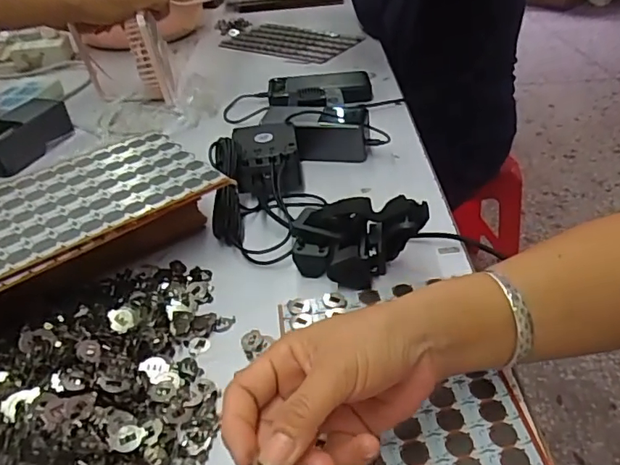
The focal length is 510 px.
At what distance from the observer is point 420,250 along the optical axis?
0.480m

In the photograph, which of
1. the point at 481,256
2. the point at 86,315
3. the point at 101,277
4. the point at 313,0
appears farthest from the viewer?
the point at 481,256

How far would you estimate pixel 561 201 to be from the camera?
1714 millimetres

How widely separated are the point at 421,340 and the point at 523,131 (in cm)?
219.8

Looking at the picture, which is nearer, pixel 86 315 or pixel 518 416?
pixel 518 416

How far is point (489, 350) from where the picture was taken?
30.9 centimetres

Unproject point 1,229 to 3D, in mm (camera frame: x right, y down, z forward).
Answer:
(-253, -3, 448)

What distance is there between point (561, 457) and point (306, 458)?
102.6 cm

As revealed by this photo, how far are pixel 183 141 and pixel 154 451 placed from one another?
1.694ft

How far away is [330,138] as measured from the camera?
0.616m

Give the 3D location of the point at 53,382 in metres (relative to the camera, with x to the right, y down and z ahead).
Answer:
(-0.171, 0.101, 0.360)

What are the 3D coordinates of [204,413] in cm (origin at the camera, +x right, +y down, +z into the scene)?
(-7.3, 12.7, 36.6)

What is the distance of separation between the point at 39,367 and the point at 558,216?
166.2cm

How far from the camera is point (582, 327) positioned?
315mm

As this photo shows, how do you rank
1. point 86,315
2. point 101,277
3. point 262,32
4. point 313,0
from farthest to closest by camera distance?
point 313,0
point 262,32
point 101,277
point 86,315

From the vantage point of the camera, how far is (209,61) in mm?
1015

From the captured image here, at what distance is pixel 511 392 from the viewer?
347 millimetres

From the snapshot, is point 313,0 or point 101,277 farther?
point 313,0

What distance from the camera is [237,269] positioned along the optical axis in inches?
19.35

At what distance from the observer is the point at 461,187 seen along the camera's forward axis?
1.088 meters

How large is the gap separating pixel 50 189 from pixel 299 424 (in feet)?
1.192

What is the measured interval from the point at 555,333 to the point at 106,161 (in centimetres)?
44.0

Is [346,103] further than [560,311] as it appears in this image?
Yes
